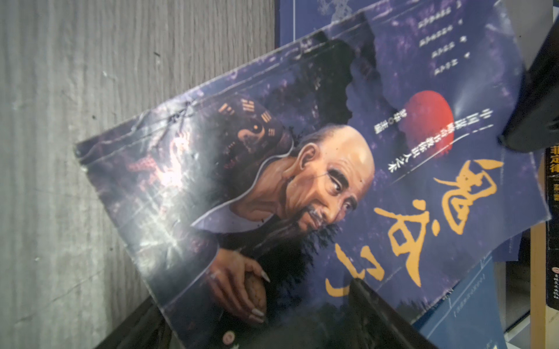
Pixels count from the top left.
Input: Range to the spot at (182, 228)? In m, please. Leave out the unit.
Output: 0.08
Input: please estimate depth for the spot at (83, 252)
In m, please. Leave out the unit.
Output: 0.08
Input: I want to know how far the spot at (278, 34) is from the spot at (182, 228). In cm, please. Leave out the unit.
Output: 11
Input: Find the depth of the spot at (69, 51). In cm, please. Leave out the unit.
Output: 8
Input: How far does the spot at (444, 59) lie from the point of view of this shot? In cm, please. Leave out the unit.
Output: 11
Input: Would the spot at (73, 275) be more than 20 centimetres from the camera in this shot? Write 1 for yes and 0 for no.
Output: 0
